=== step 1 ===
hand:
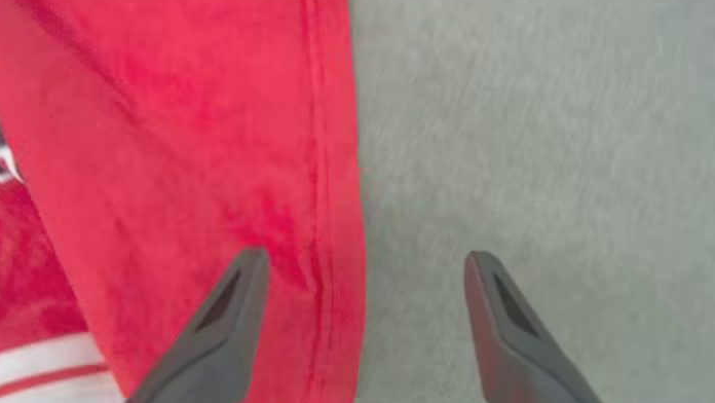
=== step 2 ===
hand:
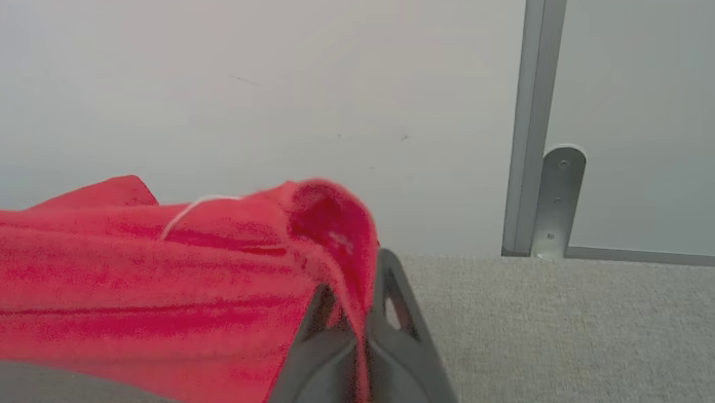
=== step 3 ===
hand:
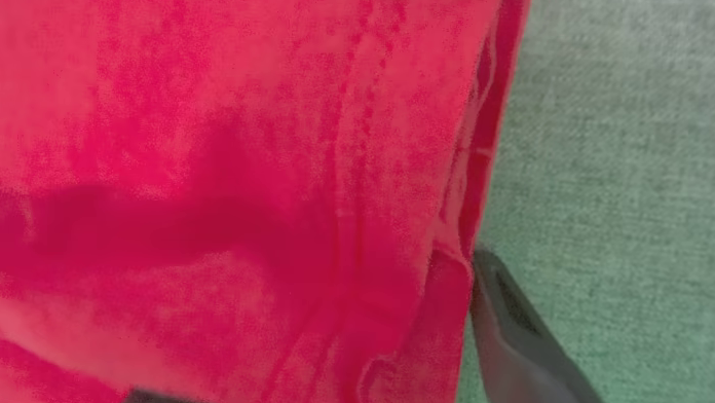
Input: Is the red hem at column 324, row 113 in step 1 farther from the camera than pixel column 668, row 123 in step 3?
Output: yes
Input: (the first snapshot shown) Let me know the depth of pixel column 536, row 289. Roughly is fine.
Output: around 8 inches
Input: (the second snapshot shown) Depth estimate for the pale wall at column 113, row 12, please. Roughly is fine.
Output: around 18 inches
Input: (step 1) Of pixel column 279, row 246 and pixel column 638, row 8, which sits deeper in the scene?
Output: pixel column 638, row 8
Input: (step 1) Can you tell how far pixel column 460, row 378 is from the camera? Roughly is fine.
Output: around 8 inches
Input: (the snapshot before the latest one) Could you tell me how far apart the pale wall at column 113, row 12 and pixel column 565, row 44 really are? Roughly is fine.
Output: around 17 inches
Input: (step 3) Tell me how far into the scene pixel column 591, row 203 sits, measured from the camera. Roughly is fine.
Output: around 4 inches
